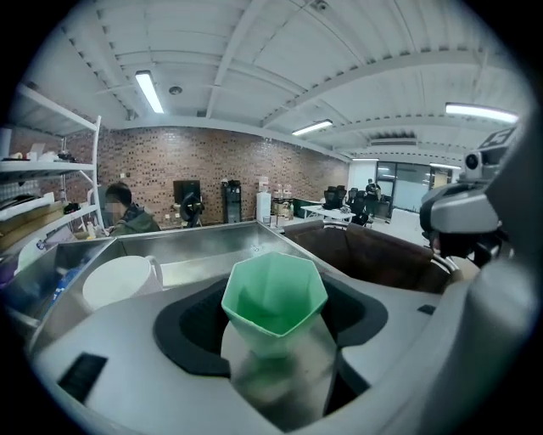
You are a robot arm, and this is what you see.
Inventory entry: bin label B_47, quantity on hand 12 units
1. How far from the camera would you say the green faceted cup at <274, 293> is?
About 0.10 metres.
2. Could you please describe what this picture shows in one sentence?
A wide-angle gripper camera view shows a green faceted cup at the gripper, a white mug in a metal basin, and a workspace with shelves, a brick wall and office chairs behind.
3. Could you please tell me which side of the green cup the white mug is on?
To its left
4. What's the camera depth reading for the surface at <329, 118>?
About 2.60 metres.
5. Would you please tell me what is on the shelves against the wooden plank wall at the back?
The back wall is brick, not wooden planks.
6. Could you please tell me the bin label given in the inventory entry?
B_47
